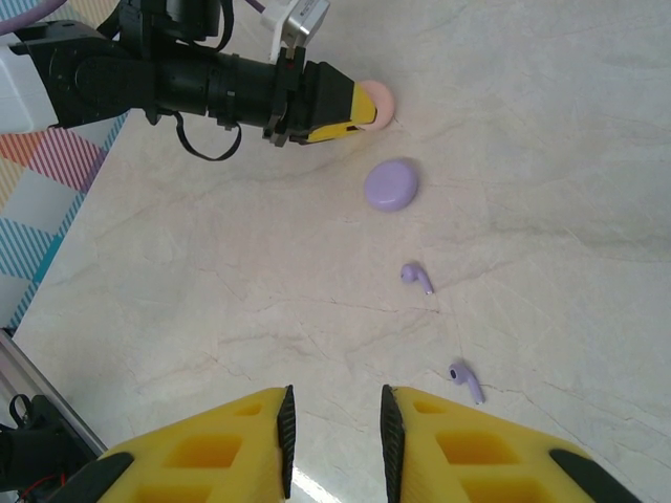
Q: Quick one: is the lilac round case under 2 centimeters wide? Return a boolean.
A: false
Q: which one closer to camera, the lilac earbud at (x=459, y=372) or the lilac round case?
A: lilac earbud
